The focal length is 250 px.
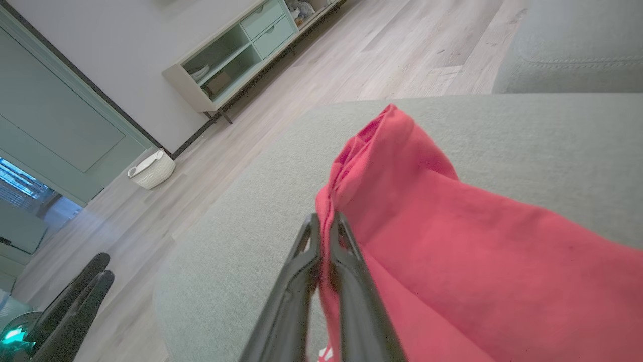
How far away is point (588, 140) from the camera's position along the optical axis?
197 mm

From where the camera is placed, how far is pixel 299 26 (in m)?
2.154

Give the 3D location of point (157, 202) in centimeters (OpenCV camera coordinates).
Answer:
(-109.8, 1.2, 163.8)

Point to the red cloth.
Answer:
(452,241)

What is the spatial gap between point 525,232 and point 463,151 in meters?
0.129

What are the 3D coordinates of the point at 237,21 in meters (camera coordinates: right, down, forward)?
(-0.582, -1.243, 1.683)

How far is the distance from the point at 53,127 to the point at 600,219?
2868mm

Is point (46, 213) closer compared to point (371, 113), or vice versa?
point (371, 113)

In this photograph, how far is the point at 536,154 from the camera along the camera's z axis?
21.1cm

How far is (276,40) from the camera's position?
1.934m

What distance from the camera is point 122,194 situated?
2.076 m

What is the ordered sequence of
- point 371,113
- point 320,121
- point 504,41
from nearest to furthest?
point 371,113
point 320,121
point 504,41

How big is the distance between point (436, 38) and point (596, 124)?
133.6 cm

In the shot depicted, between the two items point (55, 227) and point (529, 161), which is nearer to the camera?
point (529, 161)

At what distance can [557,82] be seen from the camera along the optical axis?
0.335 metres

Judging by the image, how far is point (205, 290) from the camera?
0.318 metres

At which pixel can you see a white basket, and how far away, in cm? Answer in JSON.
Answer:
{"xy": [151, 170], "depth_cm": 176.8}

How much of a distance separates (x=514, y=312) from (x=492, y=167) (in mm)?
140

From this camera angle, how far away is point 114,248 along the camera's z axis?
4.987 feet
